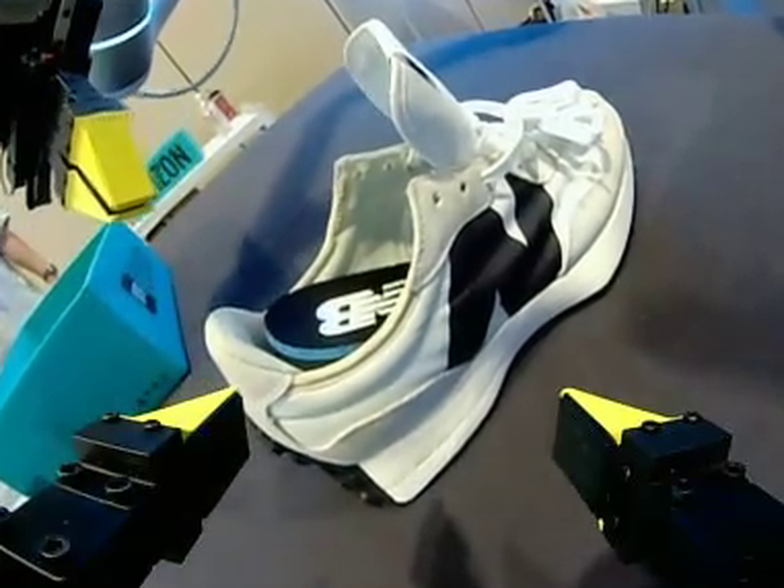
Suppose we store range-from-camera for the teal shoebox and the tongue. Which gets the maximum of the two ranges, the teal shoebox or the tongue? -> the teal shoebox
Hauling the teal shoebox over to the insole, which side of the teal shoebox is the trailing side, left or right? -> left
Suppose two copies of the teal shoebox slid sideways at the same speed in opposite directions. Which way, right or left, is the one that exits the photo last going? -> right
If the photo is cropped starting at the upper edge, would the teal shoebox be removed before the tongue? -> no
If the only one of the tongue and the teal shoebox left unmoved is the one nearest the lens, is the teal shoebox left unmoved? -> no
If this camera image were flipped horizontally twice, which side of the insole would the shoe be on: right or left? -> right
